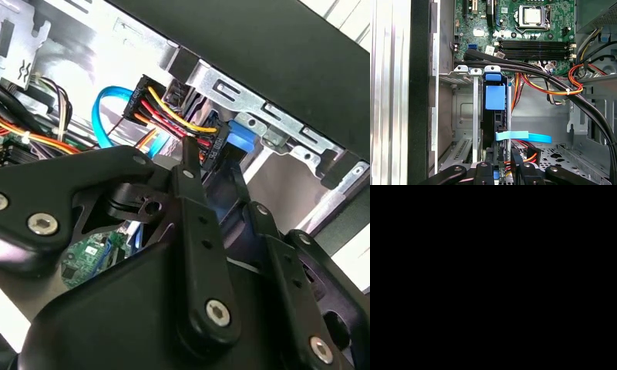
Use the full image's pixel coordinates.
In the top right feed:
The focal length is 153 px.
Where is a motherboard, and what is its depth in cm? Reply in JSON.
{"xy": [524, 23], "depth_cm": 30.8}
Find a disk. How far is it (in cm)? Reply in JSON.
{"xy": [495, 98], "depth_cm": 16.7}
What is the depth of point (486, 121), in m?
0.171
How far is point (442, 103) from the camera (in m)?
0.250
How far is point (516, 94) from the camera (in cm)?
25.7
